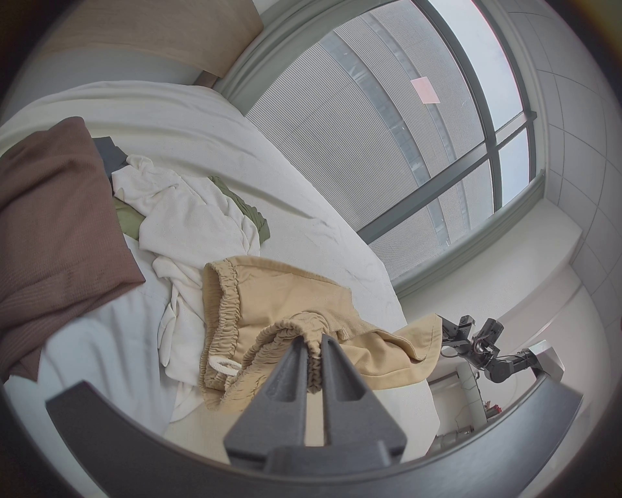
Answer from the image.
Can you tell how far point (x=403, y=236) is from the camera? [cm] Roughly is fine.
144 cm

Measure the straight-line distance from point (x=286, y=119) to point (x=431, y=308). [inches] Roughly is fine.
89 in

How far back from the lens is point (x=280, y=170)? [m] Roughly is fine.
0.70 m

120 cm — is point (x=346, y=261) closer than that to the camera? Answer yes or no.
Yes

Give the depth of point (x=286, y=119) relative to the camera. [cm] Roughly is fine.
91 cm

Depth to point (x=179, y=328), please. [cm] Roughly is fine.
12 cm

